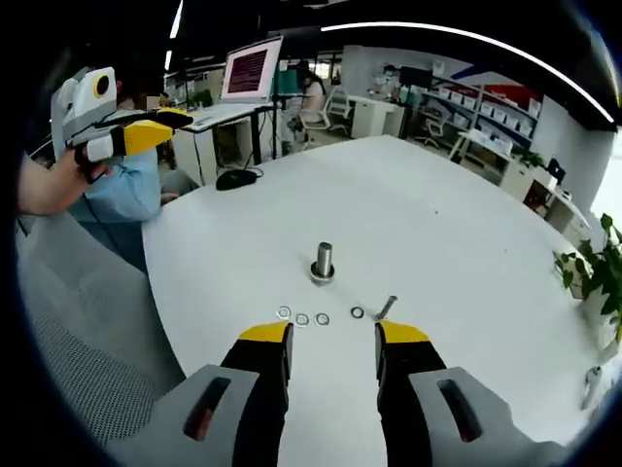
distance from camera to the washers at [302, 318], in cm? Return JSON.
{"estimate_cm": 25.0}
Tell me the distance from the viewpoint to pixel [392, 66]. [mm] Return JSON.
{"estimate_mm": 3826}
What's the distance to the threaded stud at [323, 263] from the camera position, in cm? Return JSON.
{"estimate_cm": 27.2}
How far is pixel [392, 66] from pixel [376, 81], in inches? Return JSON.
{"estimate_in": 24.9}
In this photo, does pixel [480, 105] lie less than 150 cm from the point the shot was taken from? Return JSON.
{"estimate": false}
